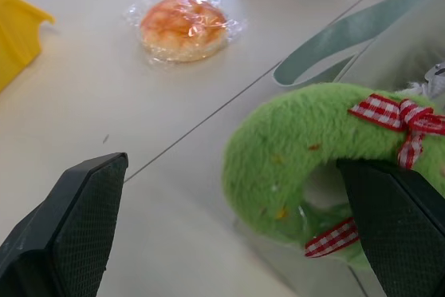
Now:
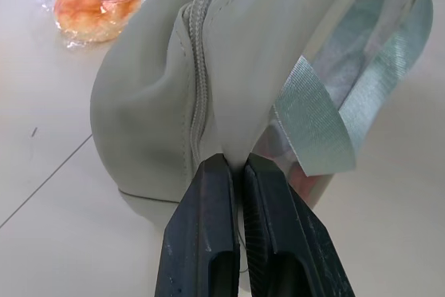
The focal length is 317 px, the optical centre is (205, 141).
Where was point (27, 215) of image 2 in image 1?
hidden
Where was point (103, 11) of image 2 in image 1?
[190, 34]
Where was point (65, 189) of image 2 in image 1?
[134, 202]
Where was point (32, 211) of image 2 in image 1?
hidden
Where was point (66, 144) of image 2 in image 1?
[139, 156]
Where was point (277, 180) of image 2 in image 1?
on the gripper
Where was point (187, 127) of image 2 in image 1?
hidden
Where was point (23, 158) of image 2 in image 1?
hidden
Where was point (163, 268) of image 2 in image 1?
on the gripper
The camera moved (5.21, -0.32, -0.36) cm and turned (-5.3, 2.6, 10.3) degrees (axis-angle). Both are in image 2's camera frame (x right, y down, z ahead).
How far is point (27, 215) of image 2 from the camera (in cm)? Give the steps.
Same point in image 1: hidden, so can't triangulate
Depth ≈ 23.8 cm
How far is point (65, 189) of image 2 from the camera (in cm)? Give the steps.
Same point in image 1: (134, 202)
Lens distortion: small
With the camera's turn undone = (134, 202) rotated by (5.3, -2.6, -10.3) degrees = (129, 186)
Disparity in x = 129 - 65 = 64 px
Pixels from centre = 129 - 205 = -76 px
Depth = (focal length · move right - pixels from centre · move ahead) / disparity = (317 · 5.21 - (-76) · (-0.36)) / 64 = (1651.57 - 27.36) / 64 = 1624.21 / 64 = 25.4 cm
